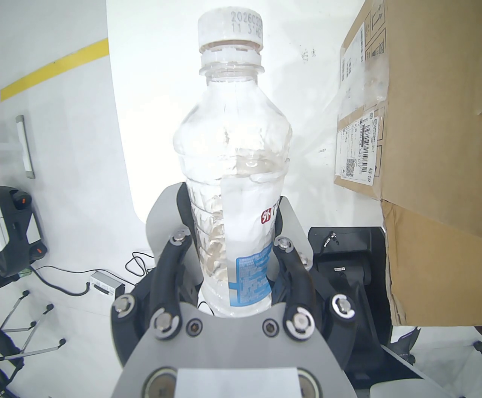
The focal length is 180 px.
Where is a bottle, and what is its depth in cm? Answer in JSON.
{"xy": [231, 144], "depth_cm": 7.9}
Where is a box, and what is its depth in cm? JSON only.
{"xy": [409, 136], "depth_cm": 13.8}
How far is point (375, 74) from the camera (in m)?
0.18
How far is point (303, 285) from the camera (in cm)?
7.3
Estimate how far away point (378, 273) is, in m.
0.67
